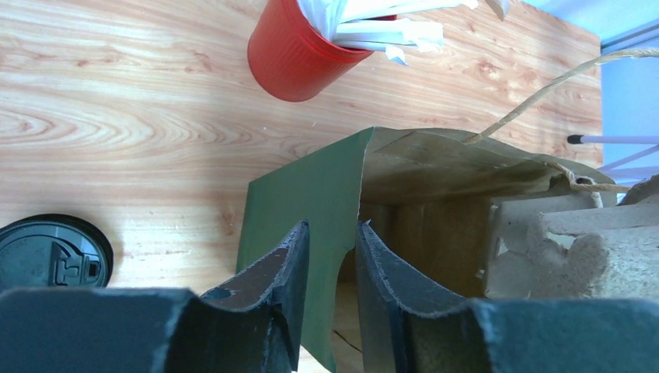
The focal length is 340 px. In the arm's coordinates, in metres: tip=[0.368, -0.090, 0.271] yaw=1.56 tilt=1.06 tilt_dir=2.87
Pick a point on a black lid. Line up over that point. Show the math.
Black lid: at (56, 249)
Going straight down, the gripper lands at: (236, 226)
Error right in the picture ≈ -0.154 m
Error up in the picture ≈ -0.020 m
Picture right, in the arm's axes = (cos(yaw), sin(yaw)) = (cos(1.56), sin(1.56)) = (0.011, 1.000)
Picture up, in the arm's axes = (-sin(yaw), cos(yaw)) = (-1.000, 0.011)
Move = error right × picture right + error up × picture up = -0.154 × (0.011, 1.000) + (-0.020) × (-1.000, 0.011) = (0.018, -0.154) m
New position = tip + move = (0.368, -0.090) + (0.018, -0.154) = (0.386, -0.244) m
Distance to move = √(0.018² + (-0.154)²) = 0.155 m
Lined up before the move (within 0.02 m)? 0.155 ≥ 0.02, so no
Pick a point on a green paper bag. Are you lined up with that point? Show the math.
Green paper bag: at (408, 179)
Going straight down, the gripper lands at: (236, 226)
Error right in the picture ≈ 0.123 m
Error up in the picture ≈ 0.044 m
Picture right, in the arm's axes = (cos(yaw), sin(yaw)) = (cos(1.56), sin(1.56)) = (0.011, 1.000)
Picture up, in the arm's axes = (-sin(yaw), cos(yaw)) = (-1.000, 0.011)
Move = error right × picture right + error up × picture up = 0.123 × (0.011, 1.000) + 0.044 × (-1.000, 0.011) = (-0.043, 0.123) m
New position = tip + move = (0.368, -0.090) + (-0.043, 0.123) = (0.325, 0.033) m
Distance to move = √((-0.043)² + 0.123²) = 0.130 m
Lined up (within 0.02 m)? 0.130 ≥ 0.02, so no
